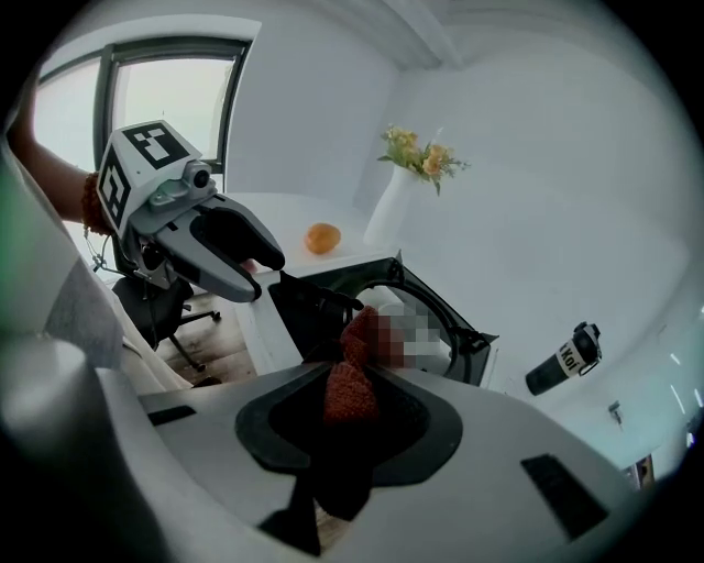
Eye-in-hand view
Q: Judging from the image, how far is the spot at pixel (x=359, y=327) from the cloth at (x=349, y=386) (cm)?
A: 4 cm
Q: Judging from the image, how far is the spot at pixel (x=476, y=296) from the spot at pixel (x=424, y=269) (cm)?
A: 38 cm
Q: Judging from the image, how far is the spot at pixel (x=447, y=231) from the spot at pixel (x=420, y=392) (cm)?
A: 106 cm
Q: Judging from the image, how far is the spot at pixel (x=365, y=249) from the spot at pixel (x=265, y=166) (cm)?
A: 95 cm
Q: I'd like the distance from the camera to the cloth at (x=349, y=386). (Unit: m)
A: 0.09 m
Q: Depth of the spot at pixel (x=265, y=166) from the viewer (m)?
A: 0.87 m
